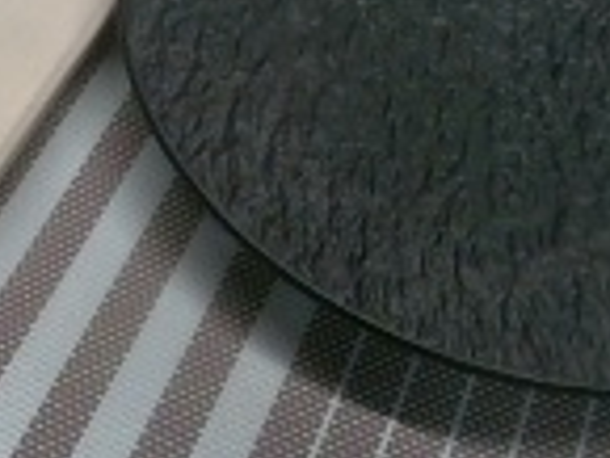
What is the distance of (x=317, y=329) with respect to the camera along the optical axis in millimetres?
221

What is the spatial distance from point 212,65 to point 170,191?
34mm

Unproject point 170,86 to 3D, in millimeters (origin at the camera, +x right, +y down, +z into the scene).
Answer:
(-33, -35, 221)

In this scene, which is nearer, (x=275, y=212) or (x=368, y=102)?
(x=275, y=212)

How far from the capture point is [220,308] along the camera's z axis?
0.219m

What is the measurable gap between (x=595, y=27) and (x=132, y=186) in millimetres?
134

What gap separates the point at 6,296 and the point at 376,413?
89mm

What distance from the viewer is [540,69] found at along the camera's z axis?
0.258 metres

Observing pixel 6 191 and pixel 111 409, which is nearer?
pixel 111 409

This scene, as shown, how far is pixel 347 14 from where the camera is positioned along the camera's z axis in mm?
253

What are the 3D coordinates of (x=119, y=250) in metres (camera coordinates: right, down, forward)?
(-0.045, 0.005, 0.221)

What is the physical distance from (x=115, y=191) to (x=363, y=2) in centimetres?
8.7

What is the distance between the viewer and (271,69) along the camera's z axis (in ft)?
0.778

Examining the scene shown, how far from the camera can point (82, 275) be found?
0.216 m

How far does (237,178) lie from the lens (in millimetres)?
213

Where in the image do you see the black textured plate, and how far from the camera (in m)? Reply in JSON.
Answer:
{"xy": [540, 39], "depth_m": 0.263}

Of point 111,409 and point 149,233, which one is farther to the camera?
point 149,233

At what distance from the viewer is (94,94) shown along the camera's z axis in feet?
0.791
